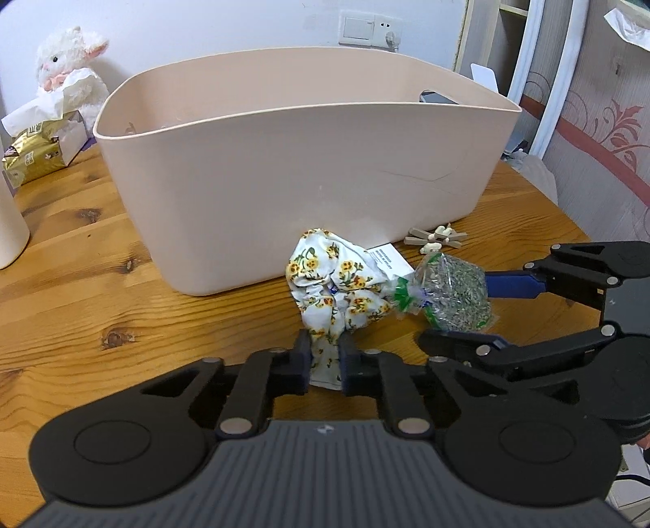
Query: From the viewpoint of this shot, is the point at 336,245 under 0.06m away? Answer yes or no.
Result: No
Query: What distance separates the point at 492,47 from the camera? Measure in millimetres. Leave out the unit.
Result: 635
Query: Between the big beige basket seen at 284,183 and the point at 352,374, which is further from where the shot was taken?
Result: big beige basket seen at 284,183
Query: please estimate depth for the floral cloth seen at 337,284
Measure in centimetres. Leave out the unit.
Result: 15.3
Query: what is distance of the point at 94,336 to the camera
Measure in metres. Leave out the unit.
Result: 0.154
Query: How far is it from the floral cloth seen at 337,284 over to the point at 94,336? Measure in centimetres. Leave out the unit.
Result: 16.3
